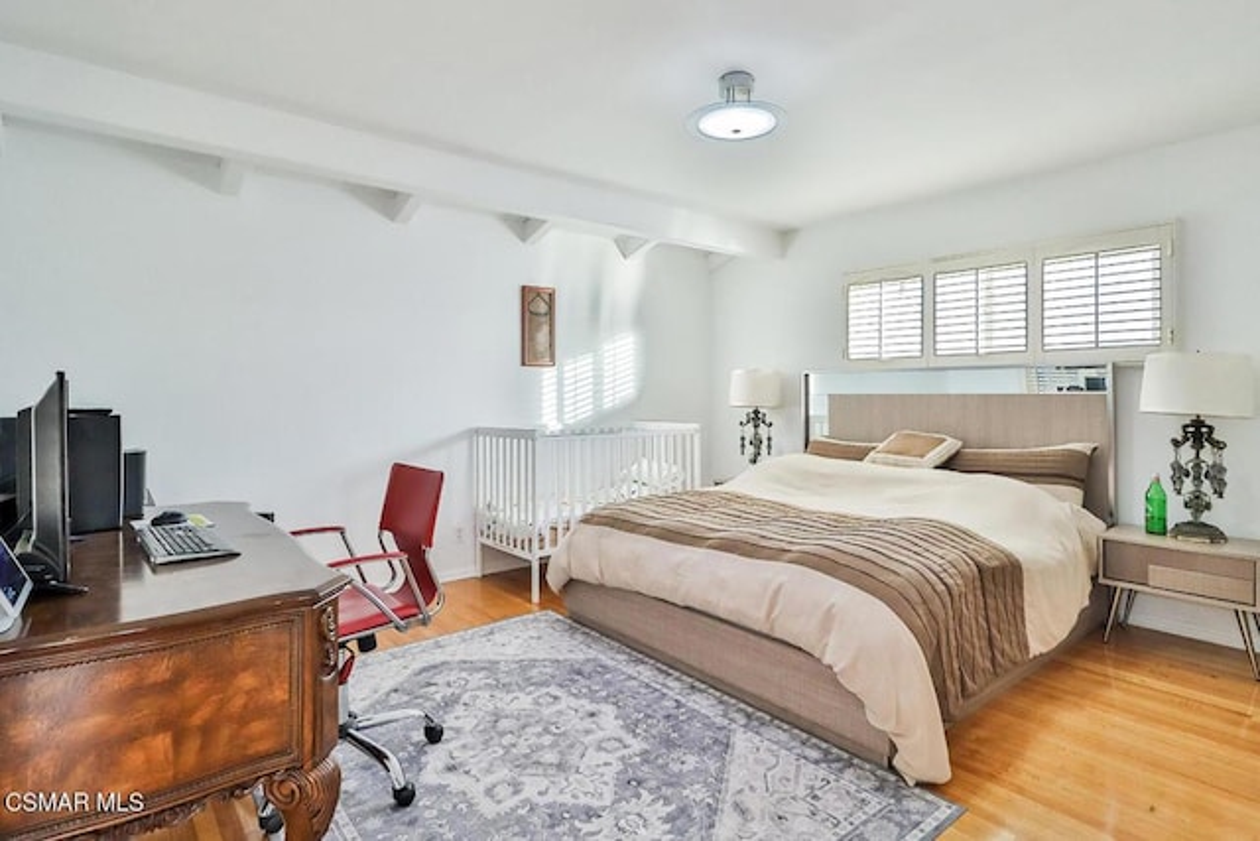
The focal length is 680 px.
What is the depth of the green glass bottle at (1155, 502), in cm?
325.6
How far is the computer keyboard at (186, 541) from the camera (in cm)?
174.6
